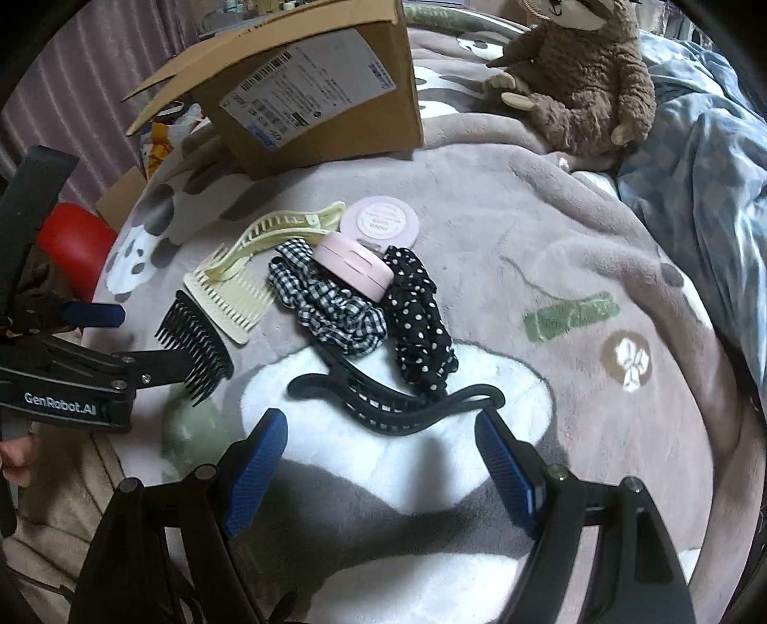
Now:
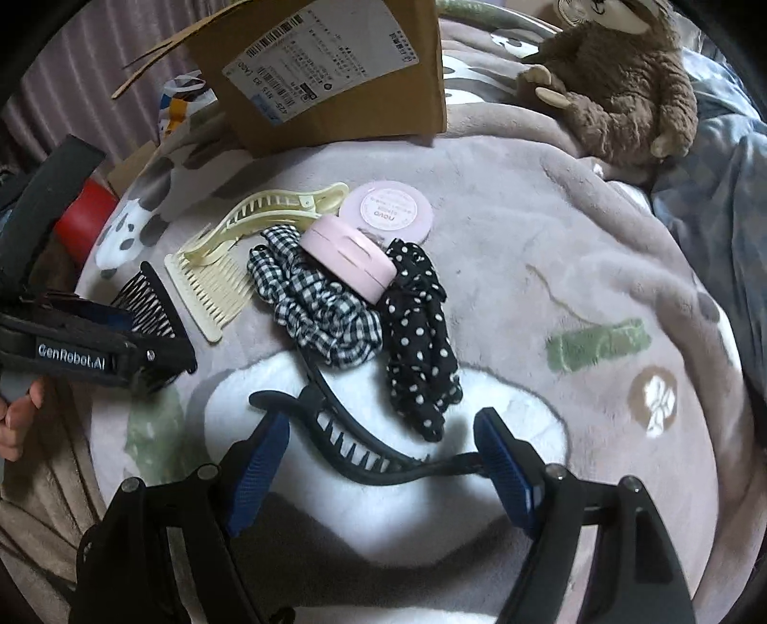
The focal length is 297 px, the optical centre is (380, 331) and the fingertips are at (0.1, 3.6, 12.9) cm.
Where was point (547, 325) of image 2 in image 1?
[523, 304]
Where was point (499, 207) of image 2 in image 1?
[475, 208]
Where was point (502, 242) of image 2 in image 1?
[479, 238]
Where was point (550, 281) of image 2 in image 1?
[523, 268]
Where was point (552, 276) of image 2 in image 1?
[525, 263]
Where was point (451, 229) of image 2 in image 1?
[435, 232]
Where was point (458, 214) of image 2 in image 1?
[439, 219]
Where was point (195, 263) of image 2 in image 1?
[214, 279]
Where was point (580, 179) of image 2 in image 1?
[546, 175]
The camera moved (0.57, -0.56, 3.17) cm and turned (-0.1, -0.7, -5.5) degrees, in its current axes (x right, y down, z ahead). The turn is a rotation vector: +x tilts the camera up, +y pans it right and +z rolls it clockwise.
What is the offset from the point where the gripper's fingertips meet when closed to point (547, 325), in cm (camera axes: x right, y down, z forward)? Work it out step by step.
Match in image 1: (523, 304)
Lens distortion: too large to triangulate
Depth by eye ≈ 13.9 cm
Right of the camera ≈ 8.8 cm
Down from the camera ≈ -0.3 cm
Offset = (right, down, depth) - fingertips = (8.8, -0.3, 13.9) - (0.1, 3.6, 12.9) = (8.7, -3.9, 1.0) cm
Between the fingers? no
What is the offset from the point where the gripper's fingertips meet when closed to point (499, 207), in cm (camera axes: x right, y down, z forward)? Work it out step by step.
Match in image 1: (475, 208)
Lens distortion: too large to triangulate
Depth by eye ≈ 16.0 cm
Right of the camera ≈ 7.3 cm
Down from the camera ≈ -7.6 cm
Offset = (right, down, depth) - fingertips = (7.3, -7.6, 16.0) - (0.1, 3.6, 12.9) = (7.2, -11.2, 3.1) cm
Between the fingers? no
